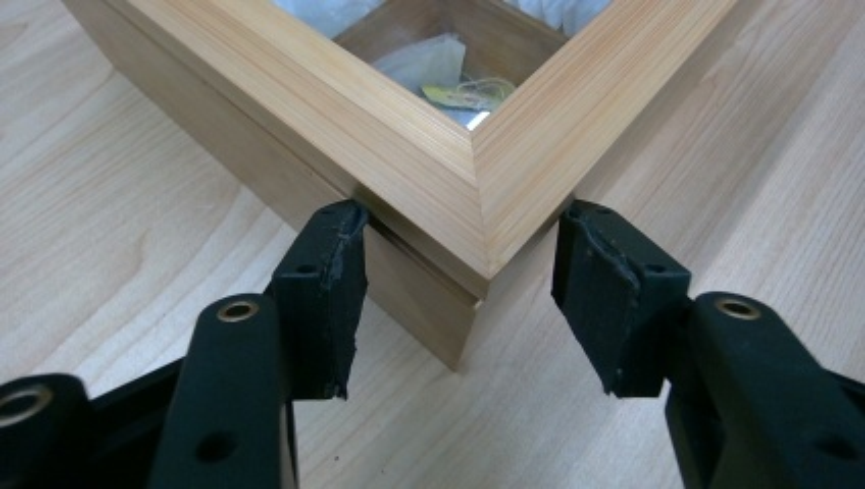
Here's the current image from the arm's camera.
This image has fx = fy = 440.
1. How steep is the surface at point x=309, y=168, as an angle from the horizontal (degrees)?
About 88 deg
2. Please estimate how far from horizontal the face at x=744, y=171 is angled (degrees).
About 0 deg
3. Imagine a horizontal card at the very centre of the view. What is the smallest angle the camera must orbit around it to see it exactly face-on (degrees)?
About 26 deg
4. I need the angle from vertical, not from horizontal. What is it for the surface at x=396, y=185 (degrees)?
About 84 deg
